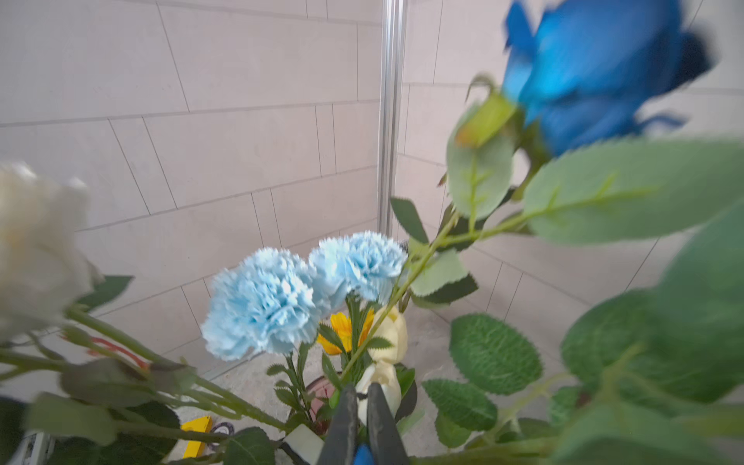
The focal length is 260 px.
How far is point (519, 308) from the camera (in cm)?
48.4
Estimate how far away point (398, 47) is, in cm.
52.3
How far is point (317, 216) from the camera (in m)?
0.592
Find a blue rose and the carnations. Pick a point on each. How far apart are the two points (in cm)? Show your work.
Blue rose: at (595, 72), depth ≈ 8.0 cm
Carnations: at (262, 307), depth ≈ 13.7 cm
Offset across the image ≈ 14.8 cm
Depth offset = 13.7 - 8.0 = 5.7 cm
Straight-line distance = √(offset across the image² + depth offset²) = √(14.8² + 5.7²) = 15.9 cm
